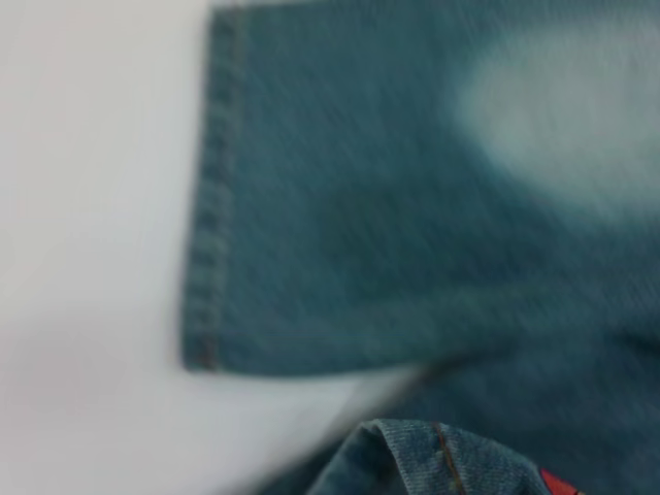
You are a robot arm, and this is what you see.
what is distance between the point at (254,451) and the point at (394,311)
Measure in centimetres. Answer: 8.0
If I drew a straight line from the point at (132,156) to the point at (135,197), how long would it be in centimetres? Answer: 2.2
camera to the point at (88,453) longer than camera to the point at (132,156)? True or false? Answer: false
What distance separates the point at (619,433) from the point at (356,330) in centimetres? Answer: 10.7
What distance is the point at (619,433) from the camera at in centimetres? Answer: 24.1
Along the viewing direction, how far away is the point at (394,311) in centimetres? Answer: 26.5
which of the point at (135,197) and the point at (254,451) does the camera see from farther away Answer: point at (135,197)
